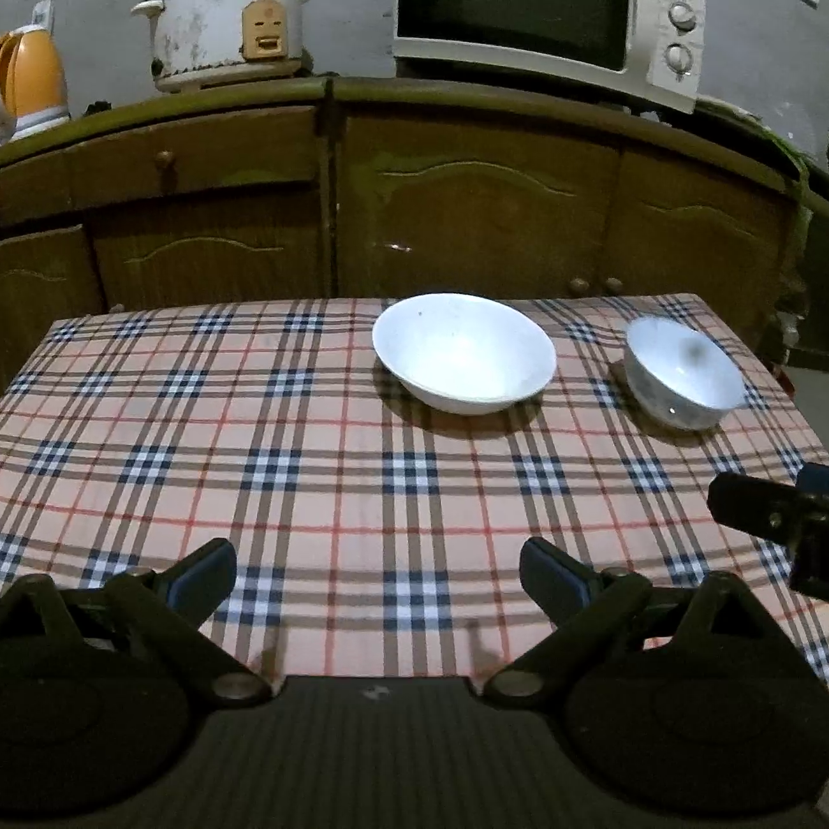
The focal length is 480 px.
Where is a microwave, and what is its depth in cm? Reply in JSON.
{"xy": [564, 47], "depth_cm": 45.4}
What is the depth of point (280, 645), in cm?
24.7
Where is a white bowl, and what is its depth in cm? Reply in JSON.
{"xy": [468, 355], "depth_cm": 42.6}
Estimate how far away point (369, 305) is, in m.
0.515
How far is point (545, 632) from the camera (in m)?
0.253
